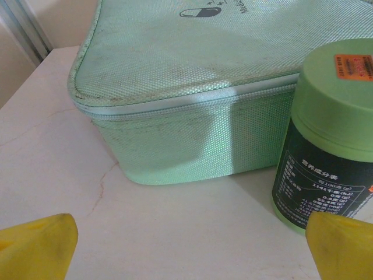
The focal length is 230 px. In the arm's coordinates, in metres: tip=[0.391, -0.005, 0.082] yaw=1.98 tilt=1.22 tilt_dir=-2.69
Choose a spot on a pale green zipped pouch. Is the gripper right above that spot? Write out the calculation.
Pale green zipped pouch: pixel (192, 87)
Spot straight below the gripper: (203, 271)
Error right in the image ~ 0.005 m, ignoring height (the point only appears left of the landing spot because of the viewpoint)
Error up in the image ~ 0.063 m
Image right, in the arm's axes = (cos(yaw), sin(yaw)) = (cos(1.98), sin(1.98)) = (-0.398, 0.917)
Image up, in the arm's axes = (-sin(yaw), cos(yaw)) = (-0.917, -0.398)
Move = error right * image right + error up * image up = 0.005 * (-0.398, 0.917) + 0.063 * (-0.917, -0.398) = (-0.060, -0.020) m
New position = tip + move = (0.391, -0.005) + (-0.060, -0.020) = (0.331, -0.025) m
Length of the move = sqrt((-0.060)**2 + (-0.020)**2) = 0.063 m
Lined up (within 0.02 m)? 0.063 >= 0.02, so no
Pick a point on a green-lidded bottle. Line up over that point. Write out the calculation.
Green-lidded bottle: pixel (332, 141)
Spot straight below the gripper: (203, 271)
Error right in the image ~ 0.059 m
Error up in the image ~ 0.022 m
Image right, in the arm's axes = (cos(yaw), sin(yaw)) = (cos(1.98), sin(1.98)) = (-0.398, 0.917)
Image up, in the arm's axes = (-sin(yaw), cos(yaw)) = (-0.917, -0.398)
Move = error right * image right + error up * image up = 0.059 * (-0.398, 0.917) + 0.022 * (-0.917, -0.398) = (-0.044, 0.045) m
New position = tip + move = (0.391, -0.005) + (-0.044, 0.045) = (0.347, 0.040) m
Length of the move = sqrt((-0.044)**2 + 0.045**2) = 0.063 m
Lined up before the move (within 0.02 m)? 0.063 >= 0.02, so no
